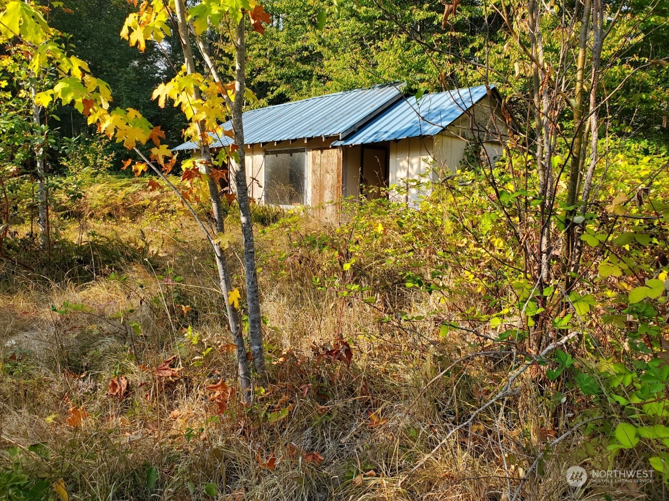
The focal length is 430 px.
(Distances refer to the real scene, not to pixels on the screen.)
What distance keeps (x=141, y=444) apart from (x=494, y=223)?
2.56 meters

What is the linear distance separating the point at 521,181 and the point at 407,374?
1.51 m

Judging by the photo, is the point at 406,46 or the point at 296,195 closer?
the point at 296,195

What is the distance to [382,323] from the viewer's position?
136 inches

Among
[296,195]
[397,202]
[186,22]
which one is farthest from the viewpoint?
[296,195]

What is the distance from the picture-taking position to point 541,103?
7.47 feet

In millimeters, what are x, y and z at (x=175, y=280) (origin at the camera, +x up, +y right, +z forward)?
(-290, -1530, 4105)

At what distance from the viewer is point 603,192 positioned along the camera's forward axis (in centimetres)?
337

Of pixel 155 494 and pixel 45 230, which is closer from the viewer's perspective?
pixel 155 494

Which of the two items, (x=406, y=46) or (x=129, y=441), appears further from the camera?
(x=406, y=46)

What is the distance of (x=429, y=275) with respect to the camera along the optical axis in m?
4.07

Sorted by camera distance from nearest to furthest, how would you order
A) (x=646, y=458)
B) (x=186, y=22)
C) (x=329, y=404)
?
(x=646, y=458) → (x=186, y=22) → (x=329, y=404)

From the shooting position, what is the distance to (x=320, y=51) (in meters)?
22.1

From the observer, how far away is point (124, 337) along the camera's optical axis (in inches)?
146

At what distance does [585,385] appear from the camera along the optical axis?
65.8 inches

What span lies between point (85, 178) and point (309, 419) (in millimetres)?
9580

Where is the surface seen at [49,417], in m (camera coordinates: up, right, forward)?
(-0.99, -1.69, 2.52)

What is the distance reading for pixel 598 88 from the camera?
97.7 inches

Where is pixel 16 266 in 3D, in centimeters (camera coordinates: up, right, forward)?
(-20, -389, 522)

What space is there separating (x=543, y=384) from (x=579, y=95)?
60.7 inches

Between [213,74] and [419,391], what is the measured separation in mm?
2265

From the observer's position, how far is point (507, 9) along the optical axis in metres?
6.62

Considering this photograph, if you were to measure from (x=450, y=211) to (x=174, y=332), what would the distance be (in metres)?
2.36
